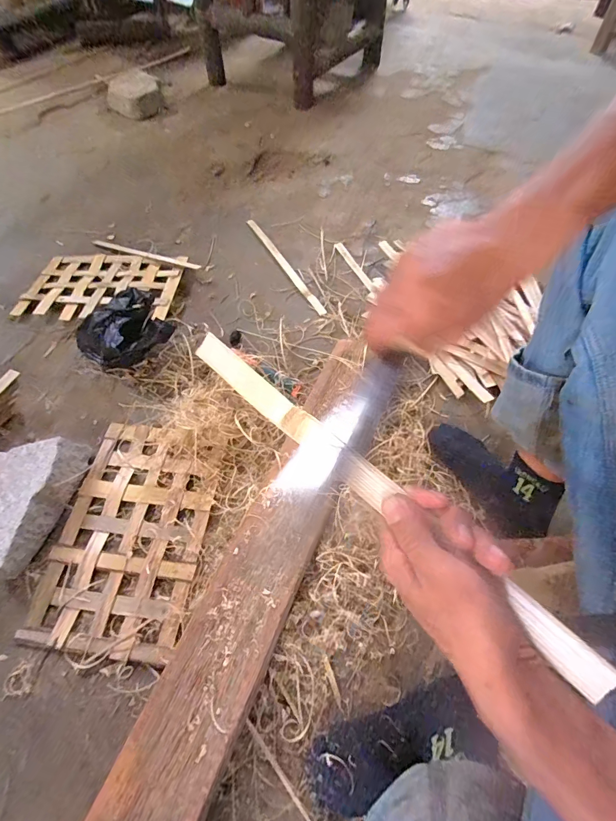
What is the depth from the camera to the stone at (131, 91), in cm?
144.4
